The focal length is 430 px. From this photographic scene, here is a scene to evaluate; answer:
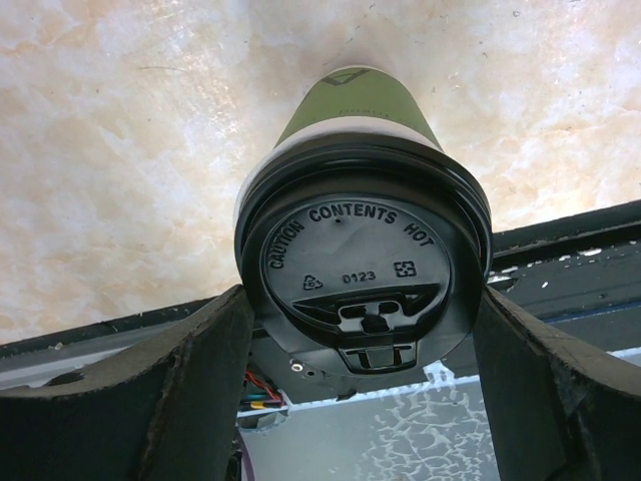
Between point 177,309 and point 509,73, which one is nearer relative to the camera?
point 509,73

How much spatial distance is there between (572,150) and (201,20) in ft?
0.710

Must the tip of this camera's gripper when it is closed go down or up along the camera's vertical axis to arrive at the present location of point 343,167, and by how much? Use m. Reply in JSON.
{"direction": "up", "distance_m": 0.040}

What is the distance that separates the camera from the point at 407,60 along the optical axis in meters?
0.221

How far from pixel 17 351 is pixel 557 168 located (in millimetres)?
461

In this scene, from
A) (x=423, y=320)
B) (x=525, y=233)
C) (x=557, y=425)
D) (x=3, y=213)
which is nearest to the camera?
(x=557, y=425)

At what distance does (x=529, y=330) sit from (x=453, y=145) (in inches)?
6.78

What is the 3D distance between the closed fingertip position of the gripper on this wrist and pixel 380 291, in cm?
1.3

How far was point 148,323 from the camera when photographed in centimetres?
36.9

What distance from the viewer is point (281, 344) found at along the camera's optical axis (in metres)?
0.153

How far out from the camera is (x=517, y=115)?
233mm

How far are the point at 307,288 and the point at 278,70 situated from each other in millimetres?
140

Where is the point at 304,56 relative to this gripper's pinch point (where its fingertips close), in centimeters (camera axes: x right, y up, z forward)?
(-2.2, 11.4, 7.7)

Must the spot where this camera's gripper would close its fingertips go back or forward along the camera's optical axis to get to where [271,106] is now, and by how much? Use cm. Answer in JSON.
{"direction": "forward", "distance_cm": 9.5}

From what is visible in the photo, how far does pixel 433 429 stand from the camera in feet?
1.414

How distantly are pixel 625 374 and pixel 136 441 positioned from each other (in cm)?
8.3

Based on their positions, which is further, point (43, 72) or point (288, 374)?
point (288, 374)

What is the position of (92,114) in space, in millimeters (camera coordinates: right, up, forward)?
(-128, 71, 257)

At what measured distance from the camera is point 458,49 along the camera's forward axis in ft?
0.705

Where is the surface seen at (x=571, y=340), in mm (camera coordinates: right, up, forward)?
(56, -22, 91)

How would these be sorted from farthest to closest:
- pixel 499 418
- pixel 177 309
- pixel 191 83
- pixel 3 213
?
pixel 177 309 > pixel 3 213 > pixel 191 83 > pixel 499 418

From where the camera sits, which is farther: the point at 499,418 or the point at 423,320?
the point at 423,320

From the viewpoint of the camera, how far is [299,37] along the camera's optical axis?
220 mm

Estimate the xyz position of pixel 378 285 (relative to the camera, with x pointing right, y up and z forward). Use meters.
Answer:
(0.018, -0.014, 0.135)

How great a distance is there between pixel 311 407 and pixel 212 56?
0.324 meters

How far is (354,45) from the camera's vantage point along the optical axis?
0.219m

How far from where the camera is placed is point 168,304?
0.352m
